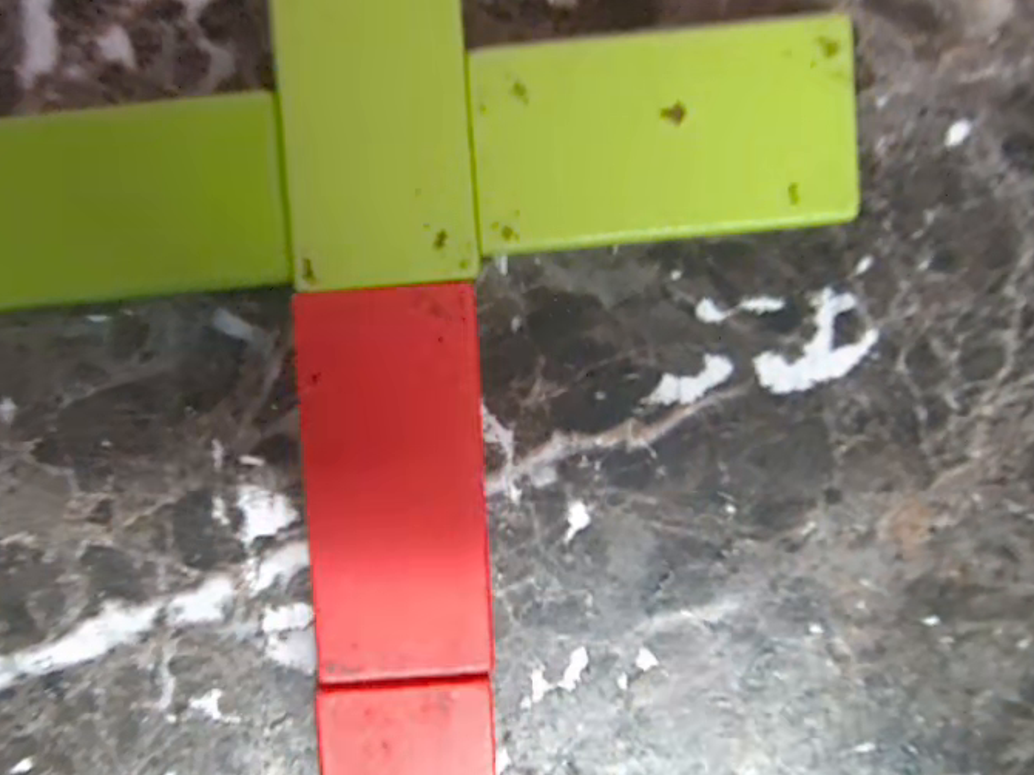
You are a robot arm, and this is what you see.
End to end, the lime-green crossbar at (650,136) spans about 5.9 centimeters.
From the viewpoint of this photo, the red block at (403,741) is 17.2 centimeters away.
The distance from the camera to the lime-green crossbar at (650,136) is 16.2 centimeters.
